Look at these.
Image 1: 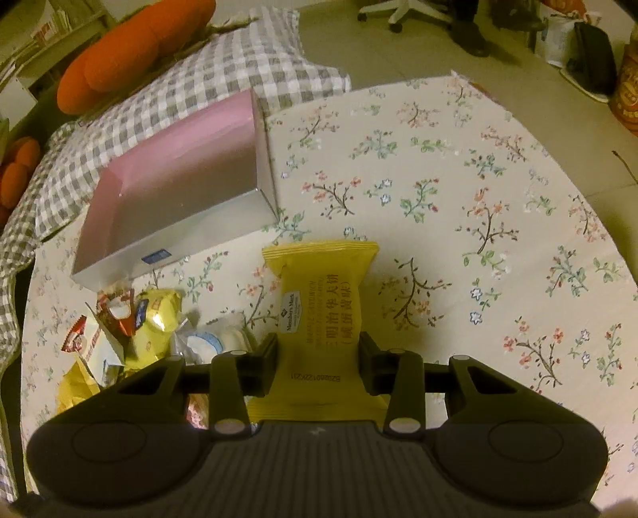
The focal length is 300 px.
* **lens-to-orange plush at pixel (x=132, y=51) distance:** 303 millimetres
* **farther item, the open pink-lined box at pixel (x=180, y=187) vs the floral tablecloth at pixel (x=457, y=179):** the open pink-lined box
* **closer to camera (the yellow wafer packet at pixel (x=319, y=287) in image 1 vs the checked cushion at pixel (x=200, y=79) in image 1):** the yellow wafer packet
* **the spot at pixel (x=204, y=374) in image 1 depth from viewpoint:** 85 millimetres
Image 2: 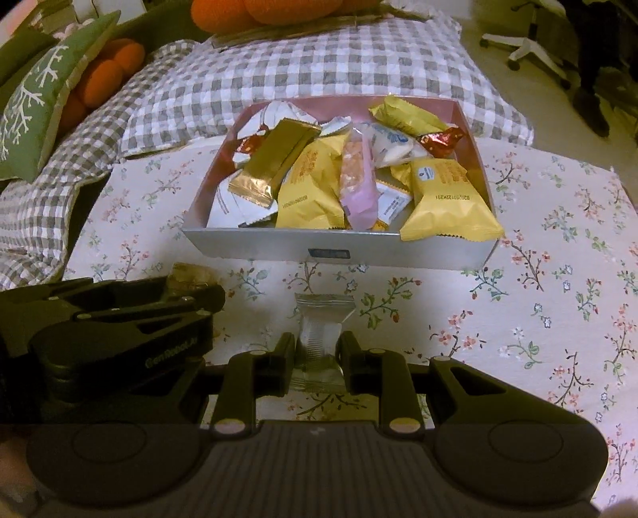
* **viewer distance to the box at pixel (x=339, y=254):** 228 millimetres
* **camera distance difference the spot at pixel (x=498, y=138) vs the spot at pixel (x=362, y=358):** 192 millimetres
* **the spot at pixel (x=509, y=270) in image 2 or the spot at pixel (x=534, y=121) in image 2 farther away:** the spot at pixel (x=534, y=121) in image 2
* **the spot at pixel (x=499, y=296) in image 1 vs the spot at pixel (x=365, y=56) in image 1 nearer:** the spot at pixel (x=499, y=296) in image 1
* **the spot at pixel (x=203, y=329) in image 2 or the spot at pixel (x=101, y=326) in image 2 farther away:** the spot at pixel (x=203, y=329) in image 2
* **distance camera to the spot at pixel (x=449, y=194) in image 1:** 236 millimetres
